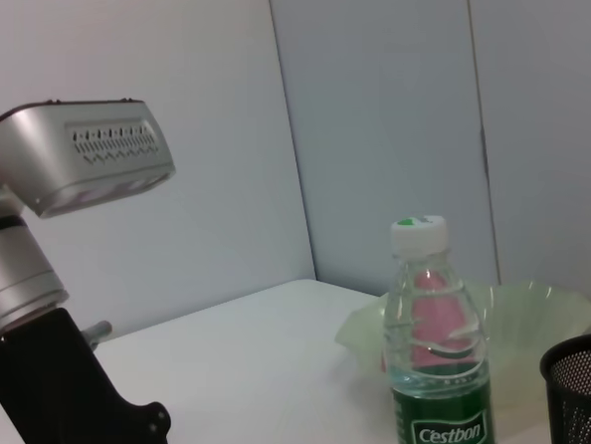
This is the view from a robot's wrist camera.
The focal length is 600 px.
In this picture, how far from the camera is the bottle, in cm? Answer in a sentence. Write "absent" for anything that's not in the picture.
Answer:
The estimated depth of the bottle from the camera is 34 centimeters.
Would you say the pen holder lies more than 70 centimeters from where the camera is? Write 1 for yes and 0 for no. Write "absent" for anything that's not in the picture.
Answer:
0
